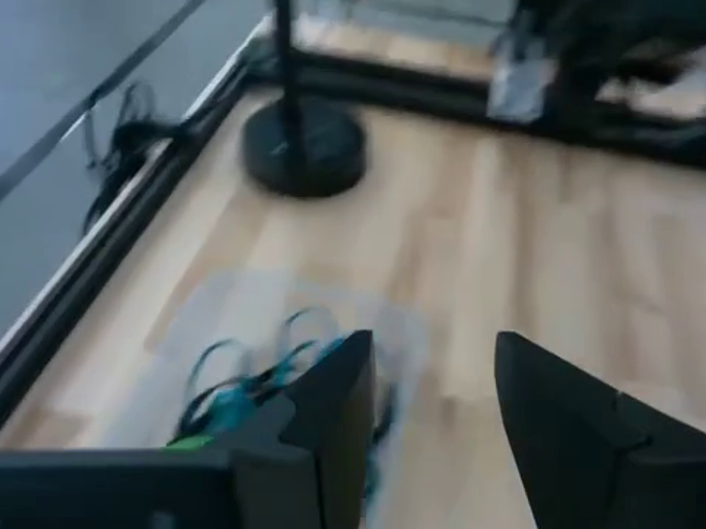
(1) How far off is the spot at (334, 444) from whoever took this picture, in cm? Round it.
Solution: 7 cm
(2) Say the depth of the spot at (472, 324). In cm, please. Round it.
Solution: 37 cm
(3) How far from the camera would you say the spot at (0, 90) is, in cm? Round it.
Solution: 200 cm
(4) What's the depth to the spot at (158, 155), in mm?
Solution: 462 mm
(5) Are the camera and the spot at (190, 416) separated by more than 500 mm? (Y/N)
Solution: N
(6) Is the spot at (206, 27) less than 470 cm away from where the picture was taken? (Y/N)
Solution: Y
